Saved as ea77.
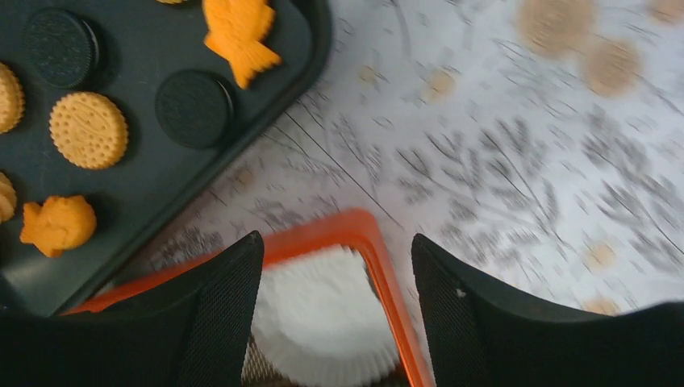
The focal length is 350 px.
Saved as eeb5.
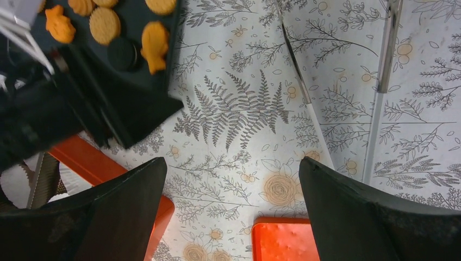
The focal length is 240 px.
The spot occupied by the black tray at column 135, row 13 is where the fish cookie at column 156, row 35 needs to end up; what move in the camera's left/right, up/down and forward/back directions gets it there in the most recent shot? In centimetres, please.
Left: 3.5 centimetres / up: 3.7 centimetres / forward: 1.9 centimetres.
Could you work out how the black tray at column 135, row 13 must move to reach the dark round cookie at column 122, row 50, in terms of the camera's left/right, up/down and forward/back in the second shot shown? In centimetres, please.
Left: 2.0 centimetres / down: 4.8 centimetres / forward: 0.6 centimetres.
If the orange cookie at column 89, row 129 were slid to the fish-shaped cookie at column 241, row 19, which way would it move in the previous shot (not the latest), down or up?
Up.
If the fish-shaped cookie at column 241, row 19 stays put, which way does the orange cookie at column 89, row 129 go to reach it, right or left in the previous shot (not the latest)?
Right.
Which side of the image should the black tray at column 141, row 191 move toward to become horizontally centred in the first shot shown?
Right.
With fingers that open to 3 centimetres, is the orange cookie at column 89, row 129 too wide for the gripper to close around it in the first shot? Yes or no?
Yes.
